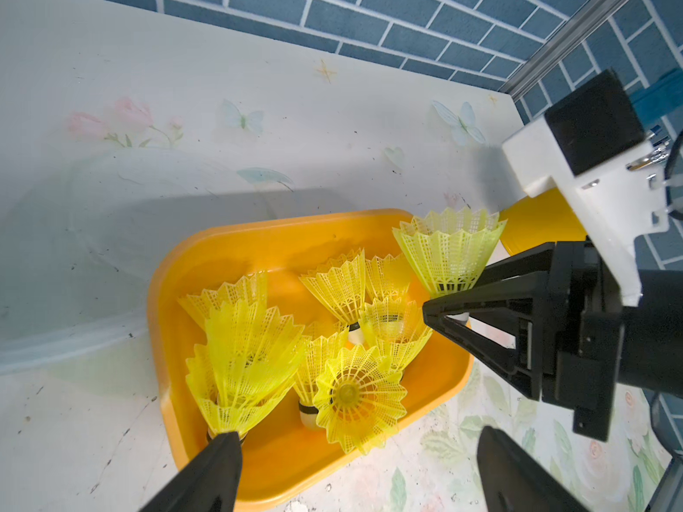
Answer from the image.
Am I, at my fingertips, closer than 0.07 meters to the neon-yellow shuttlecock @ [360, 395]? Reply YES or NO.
NO
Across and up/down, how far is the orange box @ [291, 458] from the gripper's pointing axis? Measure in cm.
4.7 left and 11.5 down
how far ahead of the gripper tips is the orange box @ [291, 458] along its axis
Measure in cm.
6.5
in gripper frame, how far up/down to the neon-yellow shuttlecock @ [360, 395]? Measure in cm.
10.6 down
